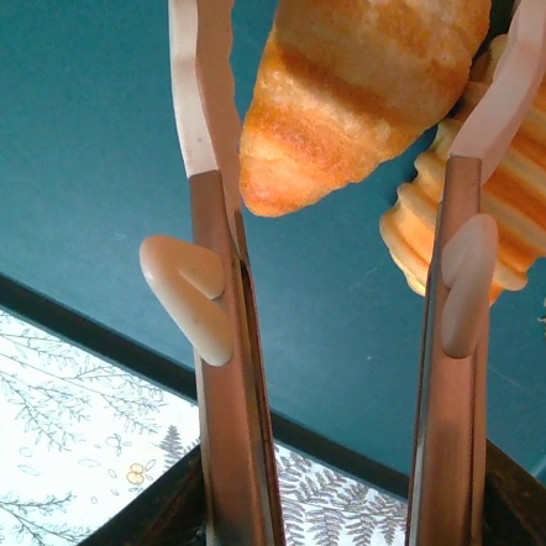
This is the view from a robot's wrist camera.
**Is the teal tray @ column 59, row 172 left or right of the gripper, and by how much, in millimetres?**
Roughly 115 millimetres left for the teal tray.

**In the wrist cam view, is the teal tray up or down from where the gripper points, and by how much, in millimetres?**
Estimate: 30 millimetres up.

**Tell me how much farther the gripper must advance to line up with the teal tray. In millimetres, please.**
Around 128 millimetres to go.

